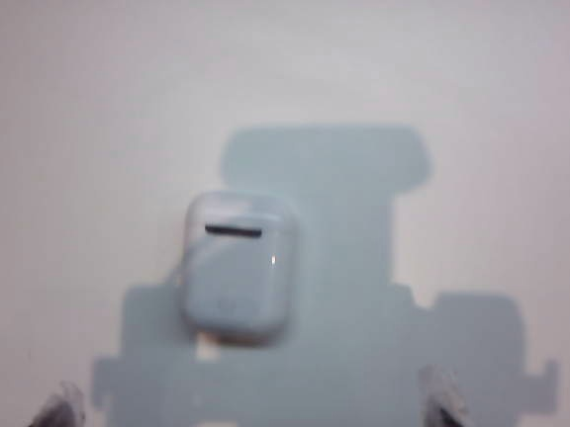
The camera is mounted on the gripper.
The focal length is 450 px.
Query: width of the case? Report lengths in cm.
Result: 4.6 cm
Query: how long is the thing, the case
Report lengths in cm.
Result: 6.5 cm
